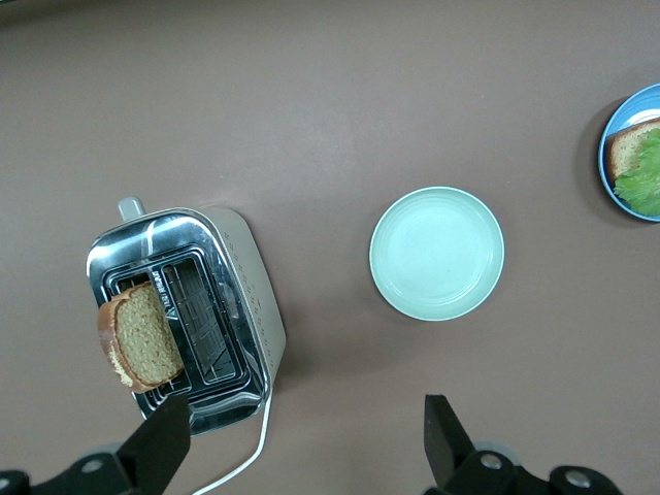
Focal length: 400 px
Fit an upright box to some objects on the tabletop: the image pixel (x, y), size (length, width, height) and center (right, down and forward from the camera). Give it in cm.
- mint green plate: [437, 253]; [19.5, 19.3, 1.5]; [16.0, 1.0, 59.7] cm

